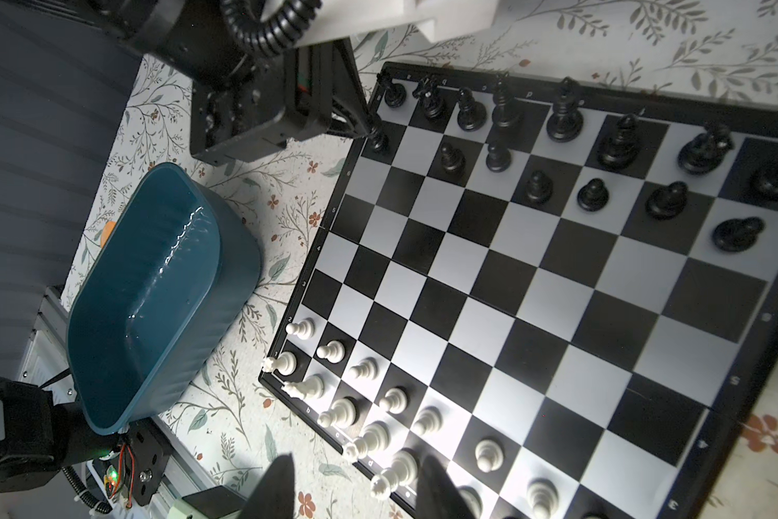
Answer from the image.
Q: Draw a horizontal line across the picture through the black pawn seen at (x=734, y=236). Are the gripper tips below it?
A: Yes
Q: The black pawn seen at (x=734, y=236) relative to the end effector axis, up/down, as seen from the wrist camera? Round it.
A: 1 inch up
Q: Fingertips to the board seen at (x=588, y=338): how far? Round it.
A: About 7 inches
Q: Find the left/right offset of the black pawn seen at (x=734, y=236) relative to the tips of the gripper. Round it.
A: 7 inches to the right
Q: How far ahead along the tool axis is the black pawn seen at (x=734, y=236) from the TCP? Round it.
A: About 4 inches
